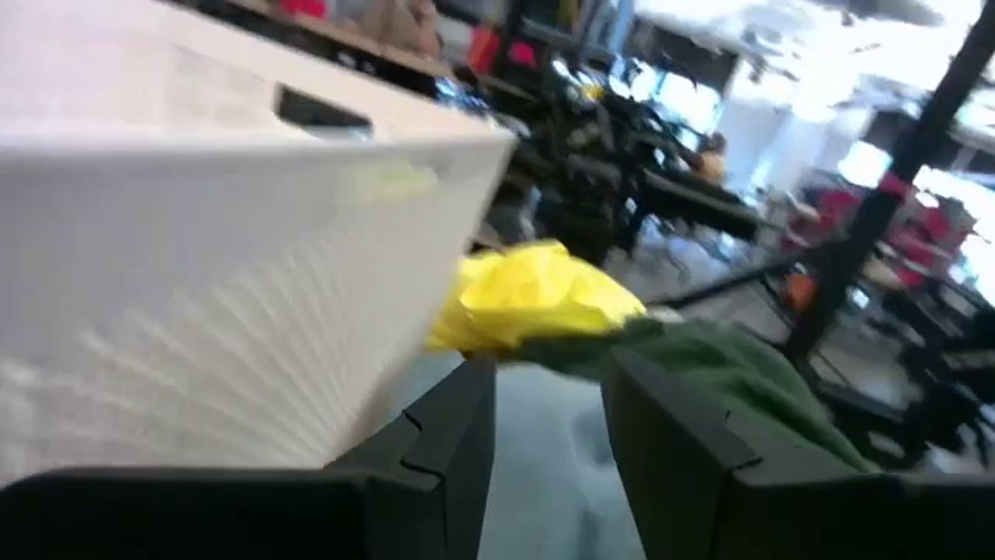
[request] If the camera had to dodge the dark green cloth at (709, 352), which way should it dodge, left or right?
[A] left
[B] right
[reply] A
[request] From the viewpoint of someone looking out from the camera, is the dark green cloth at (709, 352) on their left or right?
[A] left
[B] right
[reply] B
